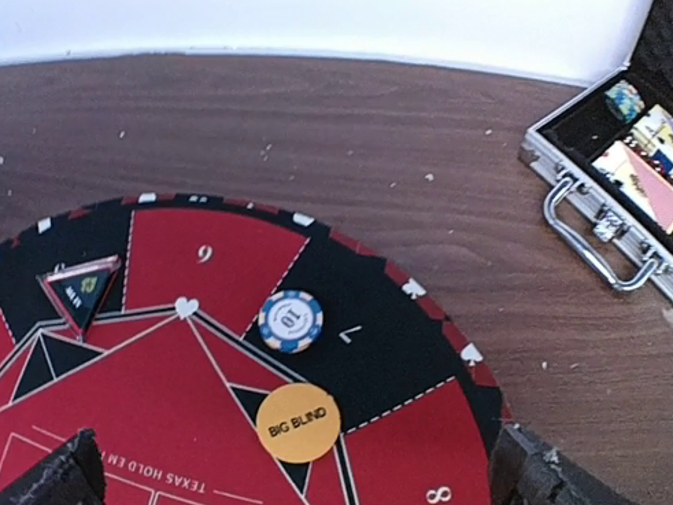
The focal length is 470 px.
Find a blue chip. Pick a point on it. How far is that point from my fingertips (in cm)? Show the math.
Where the fingertips would meet: at (301, 464), depth: about 9.2 cm
Blue chip: at (289, 321), depth: about 28.4 cm
Ahead = object depth - fingertip depth = 28.4 - 9.2 = 19.2 cm
Right of the fingertips: about -0.4 cm
Down from the fingertips: about 1.1 cm
Distance = sqrt(ahead^2 + right^2 + down^2) = sqrt(19.2^2 + (-0.4)^2 + 1.1^2) = 19.2 cm
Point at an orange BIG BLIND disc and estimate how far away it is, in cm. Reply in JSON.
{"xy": [298, 423], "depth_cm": 25.1}
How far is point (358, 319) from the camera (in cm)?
29.3
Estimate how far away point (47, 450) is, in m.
0.243
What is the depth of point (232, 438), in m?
0.250
